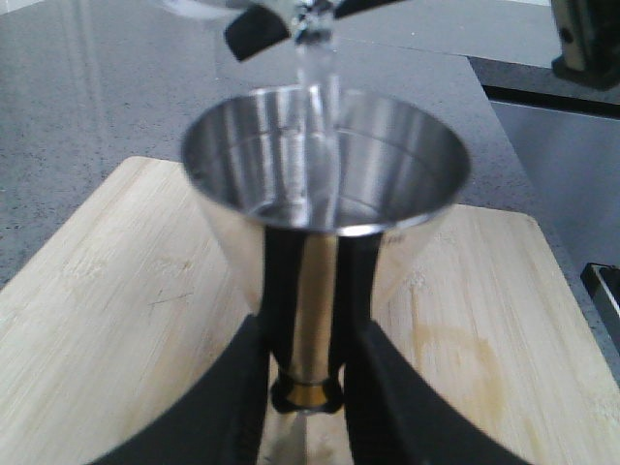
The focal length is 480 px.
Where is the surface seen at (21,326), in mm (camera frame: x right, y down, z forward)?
(-120, 47, 201)

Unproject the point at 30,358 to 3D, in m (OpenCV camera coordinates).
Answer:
(-0.110, 0.057, 0.189)

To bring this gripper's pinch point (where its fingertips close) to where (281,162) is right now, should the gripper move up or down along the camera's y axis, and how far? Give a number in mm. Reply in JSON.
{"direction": "up", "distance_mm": 44}

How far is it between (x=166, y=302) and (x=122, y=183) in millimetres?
110

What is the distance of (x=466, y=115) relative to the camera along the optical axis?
516mm

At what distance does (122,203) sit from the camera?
0.28 metres

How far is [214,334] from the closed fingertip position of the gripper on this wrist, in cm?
10.3

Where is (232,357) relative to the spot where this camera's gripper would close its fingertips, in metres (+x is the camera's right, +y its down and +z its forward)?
(-0.014, -0.005, -0.025)

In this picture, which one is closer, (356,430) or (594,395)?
(356,430)

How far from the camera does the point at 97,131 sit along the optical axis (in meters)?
0.39

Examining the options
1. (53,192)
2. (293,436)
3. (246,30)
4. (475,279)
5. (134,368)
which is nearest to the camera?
(246,30)

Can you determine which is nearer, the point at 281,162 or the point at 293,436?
the point at 281,162

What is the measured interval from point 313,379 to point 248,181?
43 mm

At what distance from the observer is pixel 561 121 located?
2.461 ft

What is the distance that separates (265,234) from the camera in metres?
0.06

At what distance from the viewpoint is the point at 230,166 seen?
9.1 centimetres

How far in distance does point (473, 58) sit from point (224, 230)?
73.5 cm

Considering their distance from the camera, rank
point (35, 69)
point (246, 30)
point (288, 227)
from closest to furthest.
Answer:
point (288, 227), point (246, 30), point (35, 69)

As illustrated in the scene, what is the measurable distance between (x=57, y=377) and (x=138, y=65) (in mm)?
420

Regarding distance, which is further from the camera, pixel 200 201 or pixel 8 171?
pixel 8 171

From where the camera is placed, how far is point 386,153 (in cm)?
9.5

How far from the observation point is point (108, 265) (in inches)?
9.35

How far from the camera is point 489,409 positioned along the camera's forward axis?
0.19 meters

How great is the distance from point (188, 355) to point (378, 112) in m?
0.15

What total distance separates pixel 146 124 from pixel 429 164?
37.0 cm

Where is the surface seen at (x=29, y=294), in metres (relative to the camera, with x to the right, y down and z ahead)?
(-0.126, 0.036, 0.216)

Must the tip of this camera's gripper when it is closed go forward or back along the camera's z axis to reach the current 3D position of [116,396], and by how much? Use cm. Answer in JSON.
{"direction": "forward", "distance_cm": 6.4}
